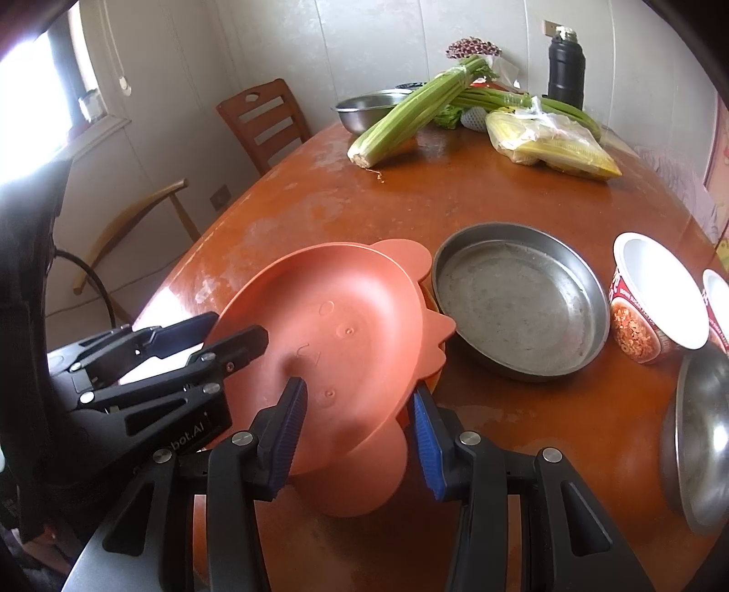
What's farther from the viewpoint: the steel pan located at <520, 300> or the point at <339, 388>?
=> steel pan located at <520, 300>
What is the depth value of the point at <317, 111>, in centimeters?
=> 100
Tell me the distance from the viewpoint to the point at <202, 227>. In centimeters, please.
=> 100
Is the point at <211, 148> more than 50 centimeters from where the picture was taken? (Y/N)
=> Y
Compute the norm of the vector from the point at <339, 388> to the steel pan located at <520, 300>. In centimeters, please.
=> 14
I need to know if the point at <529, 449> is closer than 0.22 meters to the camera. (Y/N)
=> Y
